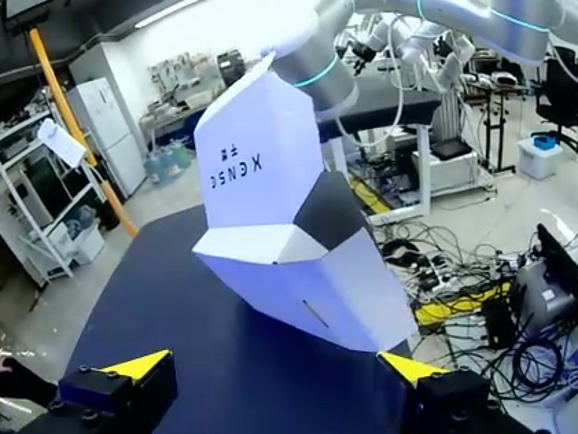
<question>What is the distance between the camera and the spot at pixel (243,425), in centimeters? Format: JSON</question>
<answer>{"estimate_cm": 29.9}</answer>
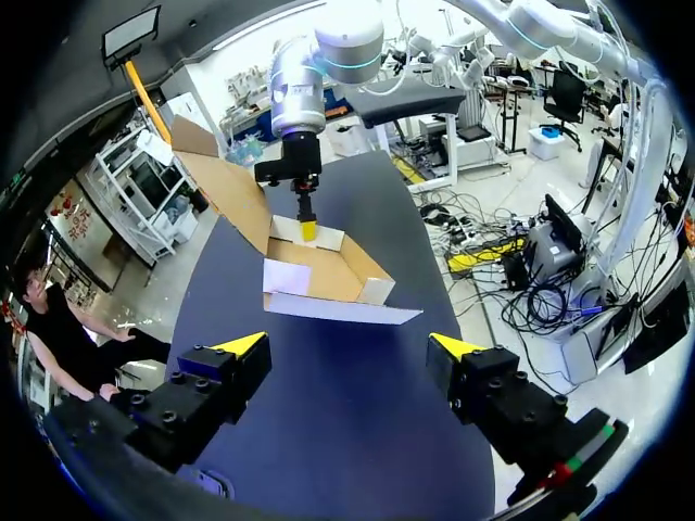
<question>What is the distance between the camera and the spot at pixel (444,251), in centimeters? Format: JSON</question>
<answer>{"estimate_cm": 125.9}</answer>
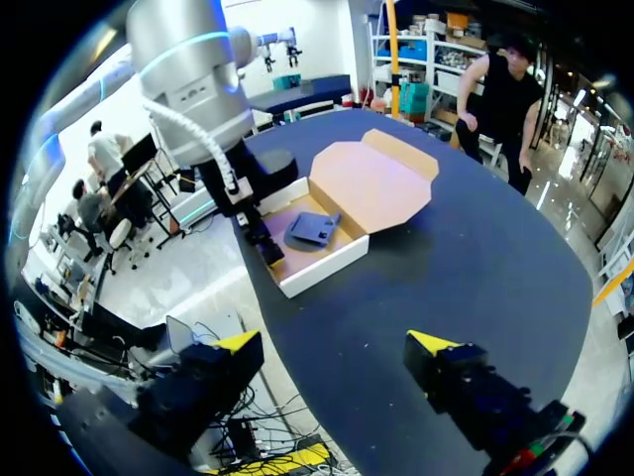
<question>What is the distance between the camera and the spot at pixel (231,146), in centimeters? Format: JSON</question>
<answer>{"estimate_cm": 16.5}</answer>
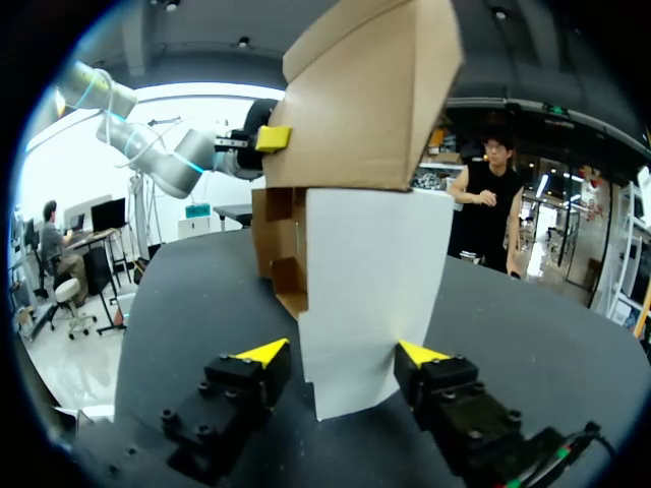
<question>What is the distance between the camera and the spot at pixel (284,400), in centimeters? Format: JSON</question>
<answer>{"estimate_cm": 12.4}</answer>
